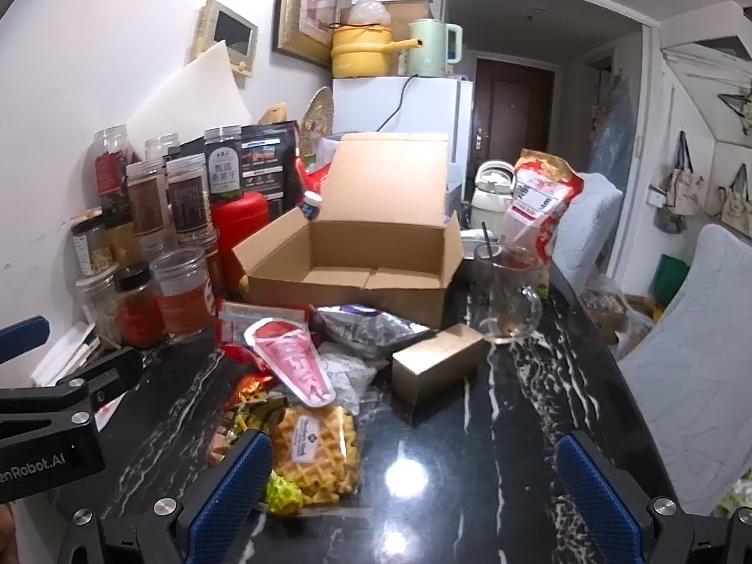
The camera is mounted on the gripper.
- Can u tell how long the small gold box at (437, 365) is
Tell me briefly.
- That's around 11.0 cm.
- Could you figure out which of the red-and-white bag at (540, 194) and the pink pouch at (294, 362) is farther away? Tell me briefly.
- The red-and-white bag sits farther back.
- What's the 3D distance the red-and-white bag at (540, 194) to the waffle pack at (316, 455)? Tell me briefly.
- approx 49.2 cm
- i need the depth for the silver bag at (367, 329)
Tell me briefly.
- About 34.0 cm.
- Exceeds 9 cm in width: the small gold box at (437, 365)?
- no
